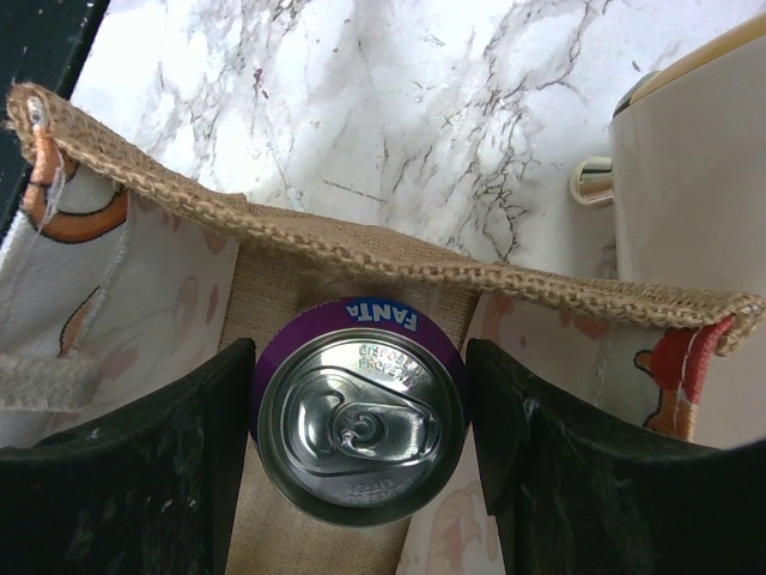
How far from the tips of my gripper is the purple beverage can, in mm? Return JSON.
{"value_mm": 40}

